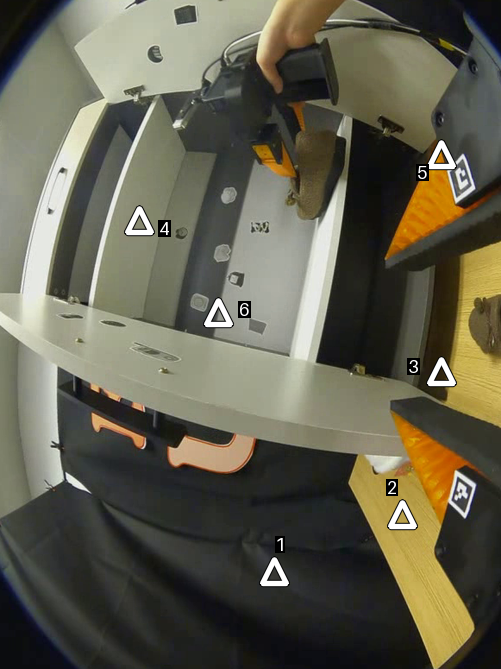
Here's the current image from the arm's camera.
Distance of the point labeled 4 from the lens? About 58.2 centimetres.
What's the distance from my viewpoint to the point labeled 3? About 42.6 centimetres.
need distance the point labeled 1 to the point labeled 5 About 107.3 centimetres.
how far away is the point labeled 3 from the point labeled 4 About 83.7 centimetres.
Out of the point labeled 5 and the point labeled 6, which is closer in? The point labeled 5.
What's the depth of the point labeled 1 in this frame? About 68.4 centimetres.
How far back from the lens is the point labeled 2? About 44.2 centimetres.
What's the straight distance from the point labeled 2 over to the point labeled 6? About 73.4 centimetres.
